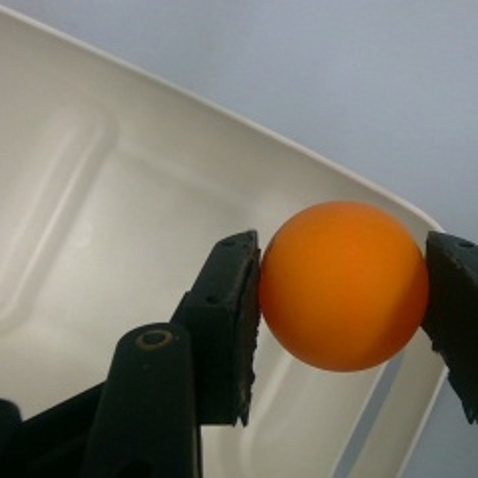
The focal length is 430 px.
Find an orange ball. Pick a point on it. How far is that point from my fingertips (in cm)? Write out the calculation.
Where the fingertips would meet: at (341, 267), depth ~ 11.4 cm
Orange ball: at (343, 273), depth ~ 8.0 cm
Ahead = object depth - fingertip depth = 8.0 - 11.4 = -3.4 cm
Right of the fingertips ~ -0.2 cm
Down from the fingertips ~ -0.1 cm
Total distance = sqrt(ahead**2 + right**2 + down**2) = sqrt((-3.4)**2 + (-0.2)**2 + (-0.1)**2) = 3.4 cm
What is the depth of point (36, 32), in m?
0.313
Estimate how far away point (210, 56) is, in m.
0.307
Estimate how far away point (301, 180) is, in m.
0.300
